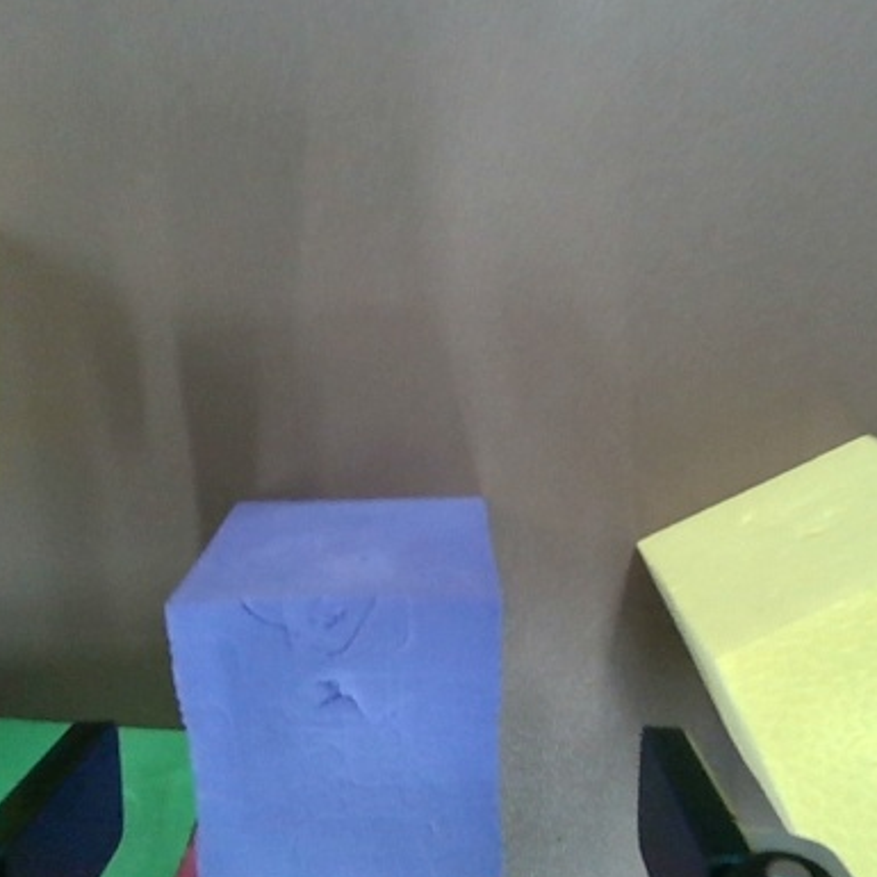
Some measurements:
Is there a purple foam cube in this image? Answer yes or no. yes
